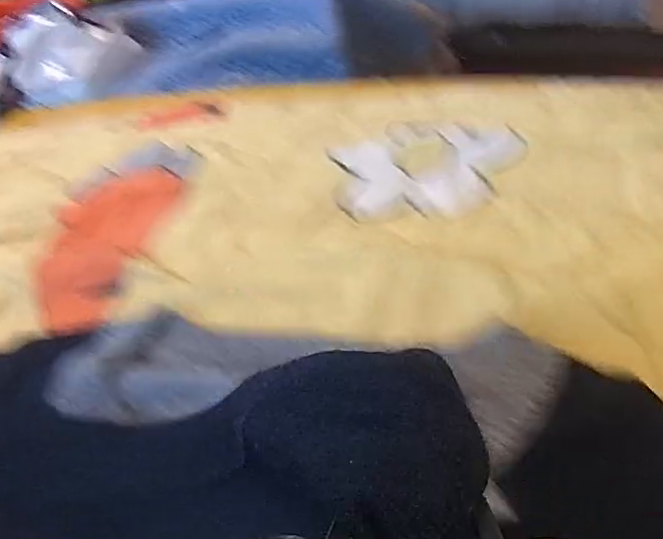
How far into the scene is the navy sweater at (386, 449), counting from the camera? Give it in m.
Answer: 0.141 metres.
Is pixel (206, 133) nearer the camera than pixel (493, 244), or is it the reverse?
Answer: Pixel (493, 244).
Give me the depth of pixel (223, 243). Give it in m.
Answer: 0.388 metres.
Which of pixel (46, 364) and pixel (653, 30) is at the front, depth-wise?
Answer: Pixel (46, 364).
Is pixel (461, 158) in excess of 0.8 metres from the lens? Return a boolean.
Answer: False
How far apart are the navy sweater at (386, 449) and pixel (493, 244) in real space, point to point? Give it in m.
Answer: 0.207 metres.
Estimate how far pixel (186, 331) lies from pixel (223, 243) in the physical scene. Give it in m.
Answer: 0.066 metres.
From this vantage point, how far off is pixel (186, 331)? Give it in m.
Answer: 0.336 metres.
